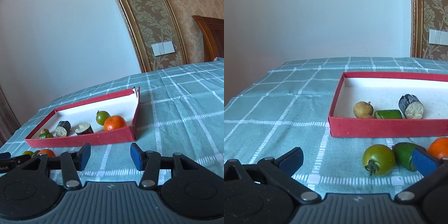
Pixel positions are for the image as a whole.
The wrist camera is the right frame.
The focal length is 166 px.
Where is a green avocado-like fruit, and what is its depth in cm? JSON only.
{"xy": [404, 155], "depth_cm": 16.9}
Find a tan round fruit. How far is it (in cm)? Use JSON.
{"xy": [363, 109], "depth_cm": 24.8}
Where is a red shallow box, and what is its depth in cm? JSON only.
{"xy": [418, 127], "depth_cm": 21.0}
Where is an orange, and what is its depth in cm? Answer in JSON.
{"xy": [446, 152], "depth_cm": 15.2}
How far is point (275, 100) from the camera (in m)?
0.332
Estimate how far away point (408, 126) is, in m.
0.210
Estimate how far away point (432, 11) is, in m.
0.783
